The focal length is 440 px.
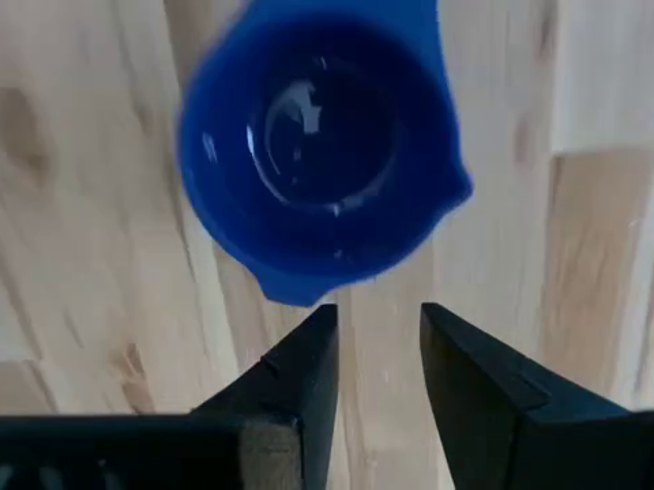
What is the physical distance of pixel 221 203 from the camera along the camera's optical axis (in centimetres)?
13.0

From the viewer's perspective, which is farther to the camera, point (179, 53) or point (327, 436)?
point (179, 53)

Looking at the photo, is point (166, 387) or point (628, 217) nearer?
point (628, 217)

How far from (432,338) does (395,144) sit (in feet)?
0.28

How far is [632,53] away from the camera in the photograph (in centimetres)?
14.6

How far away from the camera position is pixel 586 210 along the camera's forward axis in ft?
0.54

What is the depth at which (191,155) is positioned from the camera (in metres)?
0.12

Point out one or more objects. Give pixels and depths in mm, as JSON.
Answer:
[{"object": "purple cup", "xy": [319, 147], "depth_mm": 160}]

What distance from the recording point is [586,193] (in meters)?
0.16

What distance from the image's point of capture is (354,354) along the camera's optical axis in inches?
7.67

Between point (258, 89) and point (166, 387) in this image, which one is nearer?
point (258, 89)

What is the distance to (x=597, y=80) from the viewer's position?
0.493 feet

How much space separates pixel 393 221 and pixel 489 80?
0.212 ft

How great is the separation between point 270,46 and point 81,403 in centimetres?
19.0

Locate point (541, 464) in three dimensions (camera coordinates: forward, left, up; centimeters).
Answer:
(5.3, -2.6, -2.7)

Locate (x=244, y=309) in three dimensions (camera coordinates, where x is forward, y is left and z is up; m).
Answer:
(0.190, 0.035, -0.028)

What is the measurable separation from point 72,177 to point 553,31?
184 millimetres

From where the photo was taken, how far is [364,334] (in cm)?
19.1
